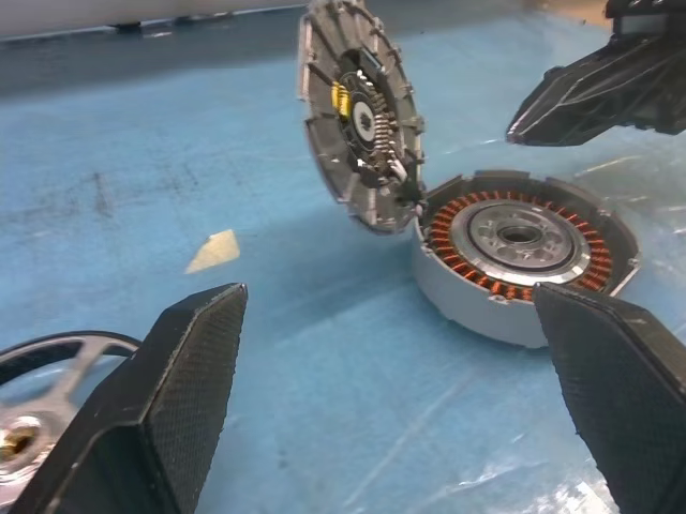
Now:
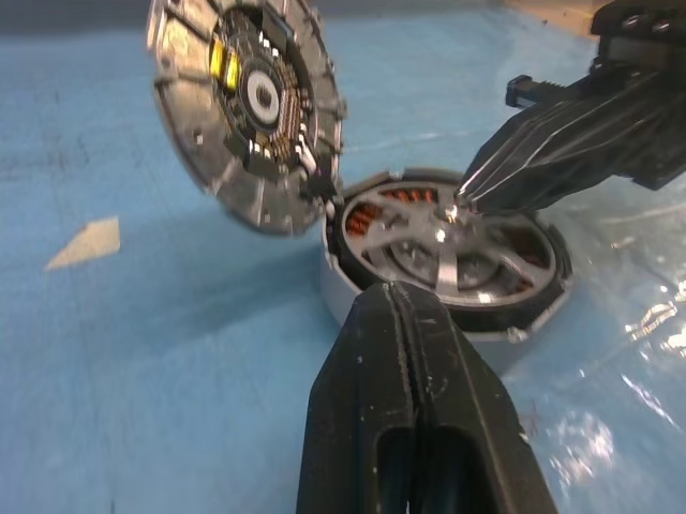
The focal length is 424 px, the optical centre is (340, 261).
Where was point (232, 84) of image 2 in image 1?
[345, 114]
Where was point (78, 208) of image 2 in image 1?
[198, 223]
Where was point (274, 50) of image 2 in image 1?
[369, 83]
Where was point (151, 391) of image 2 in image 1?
[289, 364]
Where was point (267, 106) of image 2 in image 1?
[368, 129]
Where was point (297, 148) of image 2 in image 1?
[389, 161]
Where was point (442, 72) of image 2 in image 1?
[490, 77]
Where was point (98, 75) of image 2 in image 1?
[187, 109]
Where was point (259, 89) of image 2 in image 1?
[362, 115]
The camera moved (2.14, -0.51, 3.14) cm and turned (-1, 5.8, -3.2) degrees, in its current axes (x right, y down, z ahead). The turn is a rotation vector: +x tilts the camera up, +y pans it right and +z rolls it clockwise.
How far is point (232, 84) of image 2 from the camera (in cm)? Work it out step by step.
In image 1: (345, 114)
Lens distortion: small
With the camera's turn undone = (345, 114) rotated by (1, -5.8, 3.2) degrees = (310, 105)
Parallax in x = 310 - 232 = 78 px
Pixels from centre = 310 - 340 = -30 px
Depth = (focal length * move right - pixels from centre * move ahead) / parallax = (424 * 2.14 - (-30) * 3.14) / 78 = (907.36 - (-94.2)) / 78 = 1001.56 / 78 = 12.8 cm
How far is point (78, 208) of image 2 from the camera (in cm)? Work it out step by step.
In image 1: (198, 223)
Lens distortion: small
With the camera's turn undone = (198, 223) rotated by (1, -5.8, 3.2) degrees = (151, 204)
Parallax in x = 151 - 78 = 73 px
Pixels from centre = 151 - 340 = -189 px
Depth = (focal length * move right - pixels from centre * move ahead) / parallax = (424 * 2.14 - (-189) * 3.14) / 73 = (907.36 - (-593.46)) / 73 = 1500.82 / 73 = 20.6 cm
